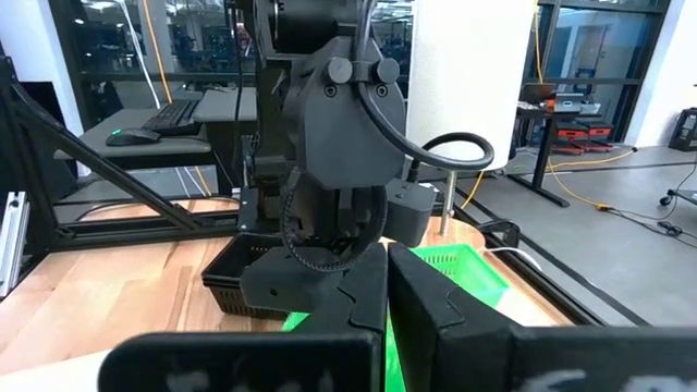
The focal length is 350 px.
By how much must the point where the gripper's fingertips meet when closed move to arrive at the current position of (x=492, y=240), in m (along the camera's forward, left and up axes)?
(0.505, -0.225, -0.058)

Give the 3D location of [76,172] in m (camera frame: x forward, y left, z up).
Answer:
(2.700, 2.177, 0.182)

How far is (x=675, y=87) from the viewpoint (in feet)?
13.347

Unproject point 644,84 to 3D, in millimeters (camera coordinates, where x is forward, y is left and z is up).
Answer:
(4125, -3378, 1320)

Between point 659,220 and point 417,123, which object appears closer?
point 417,123

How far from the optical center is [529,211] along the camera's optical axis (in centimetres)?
283.4

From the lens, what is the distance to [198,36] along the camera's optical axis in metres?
3.203

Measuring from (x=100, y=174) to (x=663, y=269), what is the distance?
9.168 feet

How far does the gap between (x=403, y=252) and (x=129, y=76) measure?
386.3 cm

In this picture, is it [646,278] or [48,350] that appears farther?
[646,278]

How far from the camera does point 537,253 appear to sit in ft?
7.395

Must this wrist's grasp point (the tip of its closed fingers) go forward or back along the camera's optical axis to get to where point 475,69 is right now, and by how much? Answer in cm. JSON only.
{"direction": "forward", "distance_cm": 33.8}

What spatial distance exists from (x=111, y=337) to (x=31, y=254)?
0.279 metres

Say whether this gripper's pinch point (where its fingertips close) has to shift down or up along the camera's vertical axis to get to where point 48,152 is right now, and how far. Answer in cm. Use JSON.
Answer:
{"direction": "up", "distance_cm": 8.5}

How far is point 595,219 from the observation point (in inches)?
107.97

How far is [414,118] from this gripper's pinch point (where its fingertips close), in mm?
426

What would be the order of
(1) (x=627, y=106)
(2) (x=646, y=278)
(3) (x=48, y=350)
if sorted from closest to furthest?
1. (3) (x=48, y=350)
2. (2) (x=646, y=278)
3. (1) (x=627, y=106)

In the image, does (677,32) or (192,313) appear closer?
(192,313)

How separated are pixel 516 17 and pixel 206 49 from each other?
344.2 centimetres

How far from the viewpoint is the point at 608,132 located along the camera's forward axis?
4.210m

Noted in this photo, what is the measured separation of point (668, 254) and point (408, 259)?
3.017 m

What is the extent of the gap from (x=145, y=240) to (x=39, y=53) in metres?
3.094

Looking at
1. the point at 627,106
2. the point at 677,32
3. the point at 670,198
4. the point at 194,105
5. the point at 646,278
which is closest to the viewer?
the point at 194,105

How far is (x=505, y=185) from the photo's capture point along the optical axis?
11.057ft

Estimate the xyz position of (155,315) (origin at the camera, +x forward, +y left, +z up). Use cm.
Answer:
(44.3, 25.7, -15.1)

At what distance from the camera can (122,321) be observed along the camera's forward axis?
1.408 feet

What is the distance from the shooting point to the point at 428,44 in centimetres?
46.0
